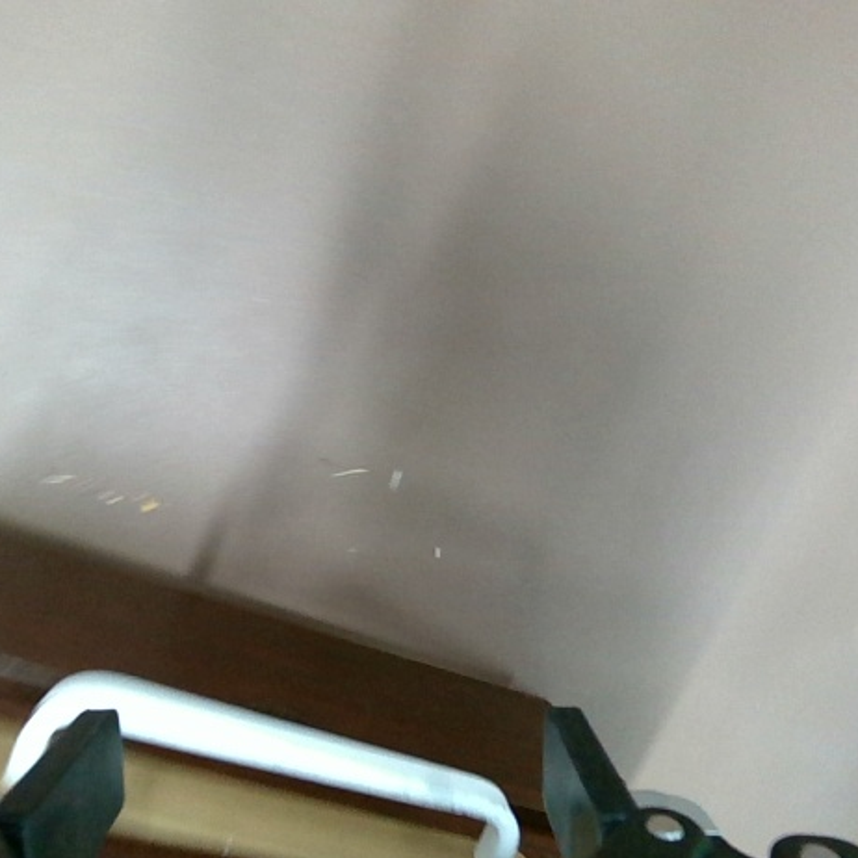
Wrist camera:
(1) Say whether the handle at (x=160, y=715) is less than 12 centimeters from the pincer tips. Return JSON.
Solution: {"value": true}
